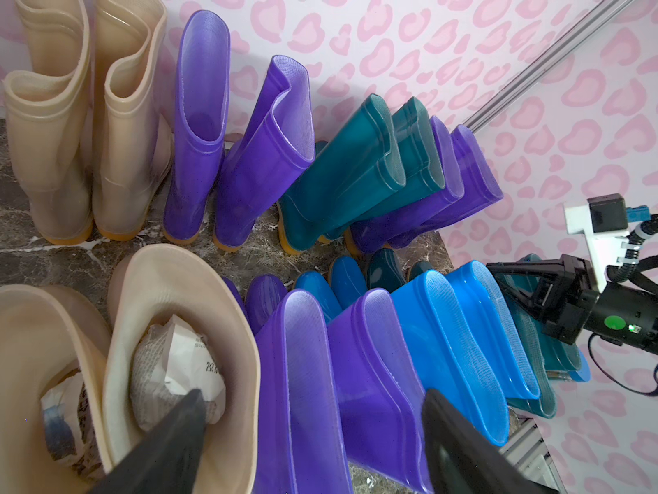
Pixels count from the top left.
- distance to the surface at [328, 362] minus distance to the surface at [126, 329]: 2 in
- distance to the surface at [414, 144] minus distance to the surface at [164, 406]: 9 in
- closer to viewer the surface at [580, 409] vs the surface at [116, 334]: the surface at [116, 334]
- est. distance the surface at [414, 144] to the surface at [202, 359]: 15 in
